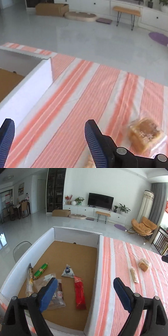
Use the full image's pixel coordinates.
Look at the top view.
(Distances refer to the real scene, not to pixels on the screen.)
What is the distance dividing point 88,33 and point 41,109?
1.931 m

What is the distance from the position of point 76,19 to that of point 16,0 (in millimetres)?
2620

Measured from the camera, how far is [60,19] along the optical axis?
8.371ft

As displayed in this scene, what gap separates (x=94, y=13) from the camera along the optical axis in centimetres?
256.7

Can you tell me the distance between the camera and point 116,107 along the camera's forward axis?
0.431 m

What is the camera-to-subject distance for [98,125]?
15.03 inches

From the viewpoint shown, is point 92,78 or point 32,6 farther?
point 32,6

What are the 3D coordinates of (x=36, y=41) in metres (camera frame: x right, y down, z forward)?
(-0.646, -0.604, 1.905)

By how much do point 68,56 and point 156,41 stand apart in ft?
6.673

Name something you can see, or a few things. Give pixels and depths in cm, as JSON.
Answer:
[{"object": "wrapped bread", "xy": [145, 134], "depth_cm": 31.1}, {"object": "small bar", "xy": [89, 167], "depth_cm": 29.4}]

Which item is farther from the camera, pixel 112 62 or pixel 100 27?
pixel 100 27

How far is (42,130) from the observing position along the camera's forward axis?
13.86 inches

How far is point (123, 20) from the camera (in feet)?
8.023

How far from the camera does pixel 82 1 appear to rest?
98.64 inches

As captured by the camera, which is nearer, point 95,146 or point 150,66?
point 95,146

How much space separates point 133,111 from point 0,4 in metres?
4.571

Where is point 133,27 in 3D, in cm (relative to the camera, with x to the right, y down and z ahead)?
(96.7, -100.9, 244.5)

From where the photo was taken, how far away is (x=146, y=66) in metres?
1.610
